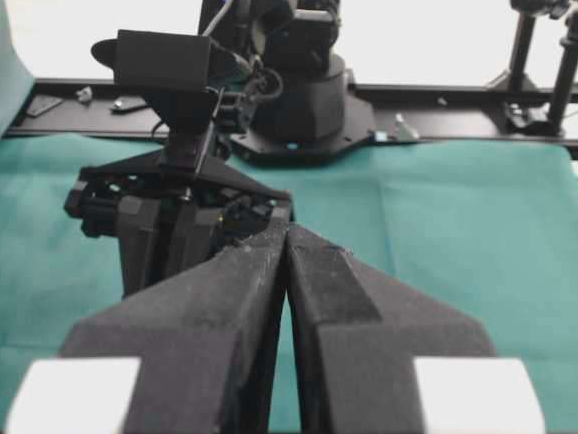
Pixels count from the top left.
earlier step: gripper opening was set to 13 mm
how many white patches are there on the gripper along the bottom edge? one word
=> two
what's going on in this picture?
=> a dark gripper points out over a workspace covered in green fabric, with a black robot arm on the left and a black rail along the back.
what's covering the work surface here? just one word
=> cloth
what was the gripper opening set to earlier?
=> it was set to 13 mm.
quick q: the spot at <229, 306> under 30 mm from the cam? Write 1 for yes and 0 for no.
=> 0
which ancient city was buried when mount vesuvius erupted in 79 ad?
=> pompeii, along with herculaneum
